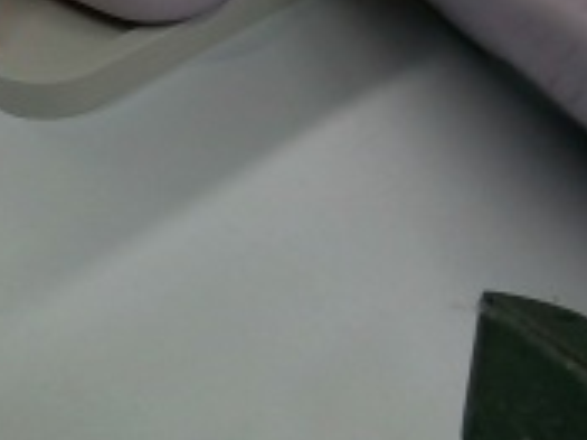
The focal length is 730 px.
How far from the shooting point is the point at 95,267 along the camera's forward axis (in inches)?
6.49

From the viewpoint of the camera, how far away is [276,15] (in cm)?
25.1

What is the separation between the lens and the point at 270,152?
7.85 inches

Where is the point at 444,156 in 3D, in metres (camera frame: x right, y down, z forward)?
(0.038, -0.016, 0.205)

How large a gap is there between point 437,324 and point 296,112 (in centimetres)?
7.8

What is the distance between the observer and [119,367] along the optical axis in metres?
0.146

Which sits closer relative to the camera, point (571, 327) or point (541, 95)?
point (571, 327)

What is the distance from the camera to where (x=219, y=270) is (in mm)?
168

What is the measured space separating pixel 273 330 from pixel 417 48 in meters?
0.121

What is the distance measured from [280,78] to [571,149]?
3.20 inches

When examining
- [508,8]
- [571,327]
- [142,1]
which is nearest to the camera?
[571,327]

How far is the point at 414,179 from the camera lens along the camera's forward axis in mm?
197

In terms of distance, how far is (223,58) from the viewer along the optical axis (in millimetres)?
230

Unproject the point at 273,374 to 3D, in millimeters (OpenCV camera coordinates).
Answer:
(-4, 32, 150)

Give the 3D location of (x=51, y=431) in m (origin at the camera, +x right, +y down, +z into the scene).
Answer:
(-0.047, 0.041, 0.133)

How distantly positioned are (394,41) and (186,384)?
142mm

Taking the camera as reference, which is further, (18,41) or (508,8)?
(18,41)

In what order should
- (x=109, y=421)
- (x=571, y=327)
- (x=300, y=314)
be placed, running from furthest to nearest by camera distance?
(x=300, y=314), (x=109, y=421), (x=571, y=327)

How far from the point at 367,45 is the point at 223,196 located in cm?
8.4

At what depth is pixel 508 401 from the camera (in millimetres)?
91

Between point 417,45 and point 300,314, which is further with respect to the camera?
point 417,45

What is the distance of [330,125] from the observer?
8.28 inches
